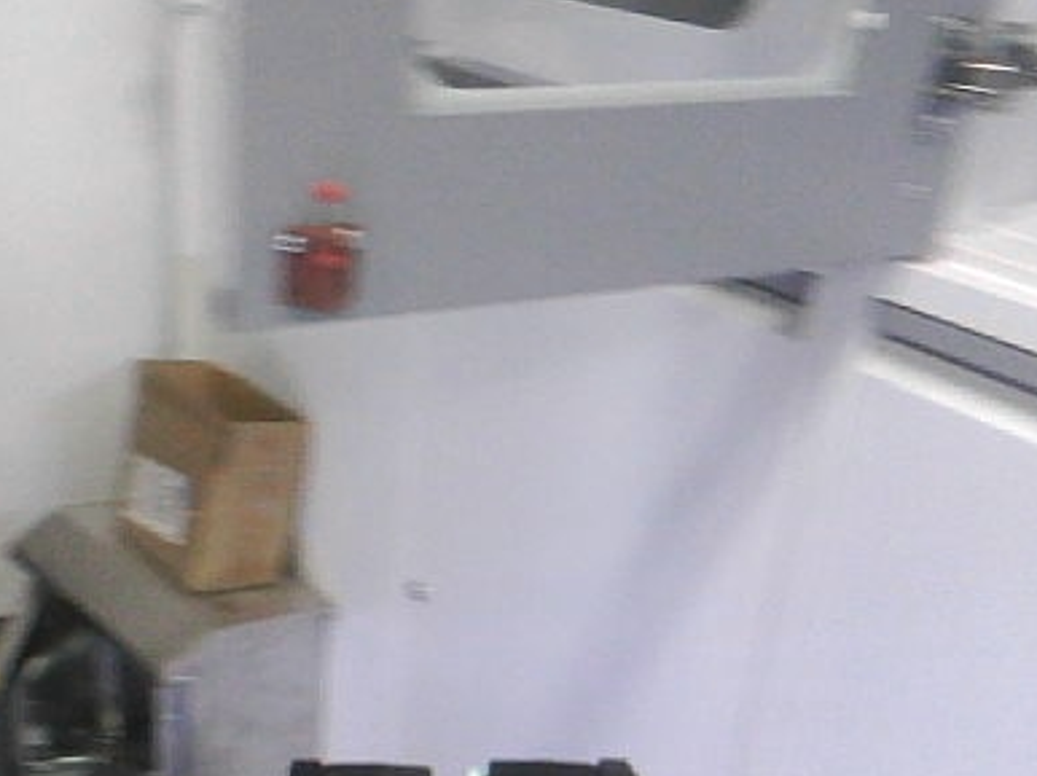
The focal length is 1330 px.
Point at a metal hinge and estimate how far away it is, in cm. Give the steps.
Position in the image: (987, 60)
Edges: (999, 22), (999, 108)
Apparent span = 108 − 22 = 86 px
True span ≈ 4.7 cm
Depth = focal length × true span / apparent span = 1330 × 4.7 / 86 = 72.7 cm
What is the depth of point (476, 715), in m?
1.271
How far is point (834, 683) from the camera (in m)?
0.876
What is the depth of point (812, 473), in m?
0.856
